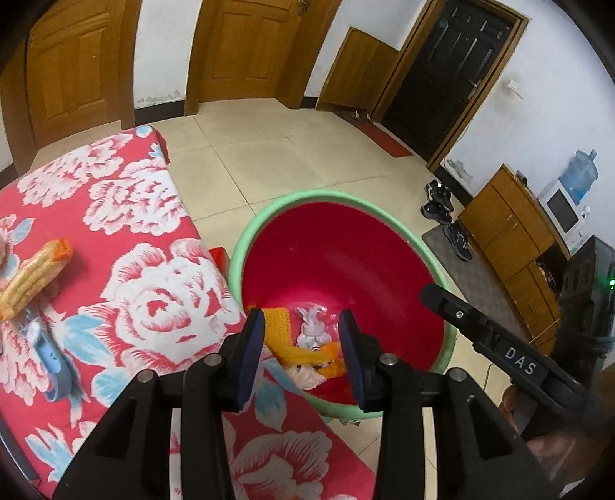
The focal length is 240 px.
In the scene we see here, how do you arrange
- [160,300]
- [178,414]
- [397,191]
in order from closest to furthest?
[178,414]
[160,300]
[397,191]

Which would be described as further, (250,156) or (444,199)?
(444,199)

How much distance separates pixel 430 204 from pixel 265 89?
5.321ft

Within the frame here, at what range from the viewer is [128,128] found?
1.039m

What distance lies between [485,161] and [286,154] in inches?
65.13

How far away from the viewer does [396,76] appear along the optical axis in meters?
1.758

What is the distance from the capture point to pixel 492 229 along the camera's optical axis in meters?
1.192

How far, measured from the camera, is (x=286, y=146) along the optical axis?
4.354 ft

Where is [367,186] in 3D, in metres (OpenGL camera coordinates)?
(0.371, 0.401, -1.327)

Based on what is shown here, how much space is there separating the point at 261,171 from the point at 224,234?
442mm

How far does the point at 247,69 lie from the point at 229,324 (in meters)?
1.998

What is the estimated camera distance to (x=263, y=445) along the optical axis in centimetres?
9.9

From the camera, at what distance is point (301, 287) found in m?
0.423

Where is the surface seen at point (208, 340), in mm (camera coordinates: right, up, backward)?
(-57, -51, -126)

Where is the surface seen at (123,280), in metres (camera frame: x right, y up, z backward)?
(-0.124, -0.018, -0.126)

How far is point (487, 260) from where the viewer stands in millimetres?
1335

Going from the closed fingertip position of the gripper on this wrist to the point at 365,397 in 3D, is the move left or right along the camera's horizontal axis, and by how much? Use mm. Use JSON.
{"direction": "right", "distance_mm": 20}

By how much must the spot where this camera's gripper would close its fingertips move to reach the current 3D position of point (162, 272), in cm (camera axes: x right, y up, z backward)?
(-9.7, 2.3, -1.0)

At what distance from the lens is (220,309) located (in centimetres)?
13.9

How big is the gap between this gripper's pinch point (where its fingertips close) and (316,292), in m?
0.308

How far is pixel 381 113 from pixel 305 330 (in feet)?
8.398

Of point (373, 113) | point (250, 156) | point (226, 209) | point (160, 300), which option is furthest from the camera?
point (373, 113)

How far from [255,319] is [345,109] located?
245.0 cm

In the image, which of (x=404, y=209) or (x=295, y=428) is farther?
(x=404, y=209)

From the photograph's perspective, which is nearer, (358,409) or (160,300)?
(160,300)

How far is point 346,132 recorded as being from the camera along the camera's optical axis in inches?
68.58

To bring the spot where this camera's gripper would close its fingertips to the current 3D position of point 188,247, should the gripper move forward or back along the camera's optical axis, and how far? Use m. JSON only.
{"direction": "forward", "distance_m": 0.027}
